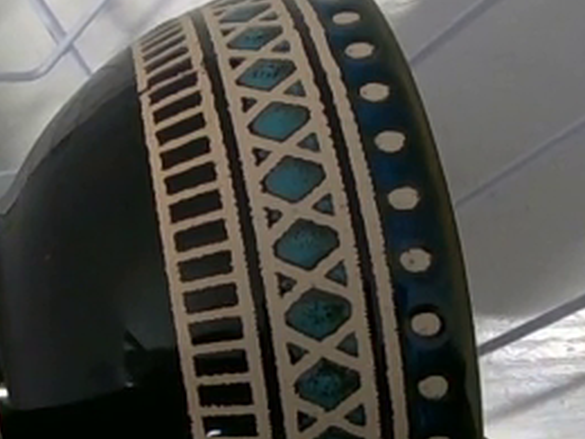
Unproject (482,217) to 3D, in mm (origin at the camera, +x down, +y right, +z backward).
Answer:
(0, 45, -211)

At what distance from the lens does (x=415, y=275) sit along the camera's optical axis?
0.329 feet

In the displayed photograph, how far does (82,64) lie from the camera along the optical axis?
25.3 cm

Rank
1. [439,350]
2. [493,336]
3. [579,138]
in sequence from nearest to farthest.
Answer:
[439,350] < [579,138] < [493,336]

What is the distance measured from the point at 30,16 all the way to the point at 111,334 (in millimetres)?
182

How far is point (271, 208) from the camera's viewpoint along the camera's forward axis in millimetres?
102

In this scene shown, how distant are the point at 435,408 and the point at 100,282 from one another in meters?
0.043

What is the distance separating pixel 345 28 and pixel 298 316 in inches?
1.52

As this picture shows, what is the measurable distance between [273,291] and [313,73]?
0.092 feet

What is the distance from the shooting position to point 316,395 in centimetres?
9.9

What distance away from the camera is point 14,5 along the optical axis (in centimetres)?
26.5

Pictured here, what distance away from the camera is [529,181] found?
0.202 meters

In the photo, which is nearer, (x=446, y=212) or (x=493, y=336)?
(x=446, y=212)

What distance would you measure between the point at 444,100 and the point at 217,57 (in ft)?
0.338

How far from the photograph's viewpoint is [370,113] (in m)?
0.107

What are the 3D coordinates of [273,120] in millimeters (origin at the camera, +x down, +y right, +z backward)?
(-11, -2, -107)

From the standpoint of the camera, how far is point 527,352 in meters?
0.215

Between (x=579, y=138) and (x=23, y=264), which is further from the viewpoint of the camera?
(x=579, y=138)

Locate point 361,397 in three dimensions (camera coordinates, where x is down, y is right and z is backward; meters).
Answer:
(0.020, 0.008, -0.098)

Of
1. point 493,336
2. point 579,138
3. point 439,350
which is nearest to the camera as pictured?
point 439,350

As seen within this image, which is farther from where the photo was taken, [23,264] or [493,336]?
[493,336]

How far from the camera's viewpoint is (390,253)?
0.100 metres

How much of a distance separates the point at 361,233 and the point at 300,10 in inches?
1.36
